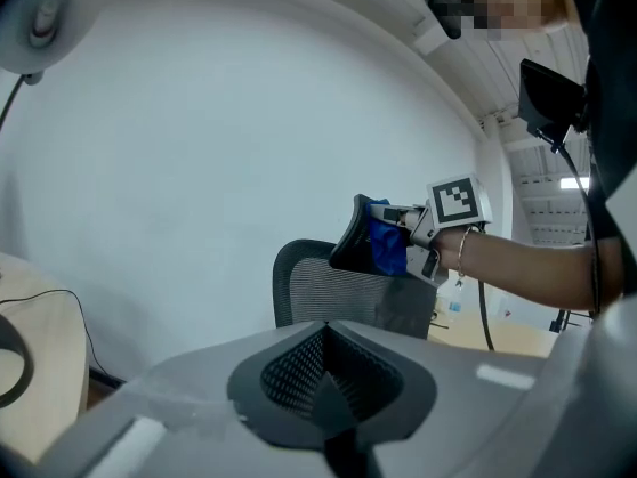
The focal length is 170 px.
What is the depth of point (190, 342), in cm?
53.5
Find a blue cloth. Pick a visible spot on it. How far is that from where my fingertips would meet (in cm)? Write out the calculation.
Where the fingertips would meet: at (329, 310), depth ≈ 11.0 cm
Blue cloth: at (387, 244), depth ≈ 28.2 cm
Forward = object depth - fingertip depth = 28.2 - 11.0 = 17.2 cm
Right of the fingertips ≈ 11.1 cm
Down from the fingertips ≈ -3.1 cm
Total distance = √(forward² + right² + down²) = √(17.2² + 11.1² + (-3.1)²) = 20.7 cm
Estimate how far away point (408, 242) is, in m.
0.271
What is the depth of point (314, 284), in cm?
31.2
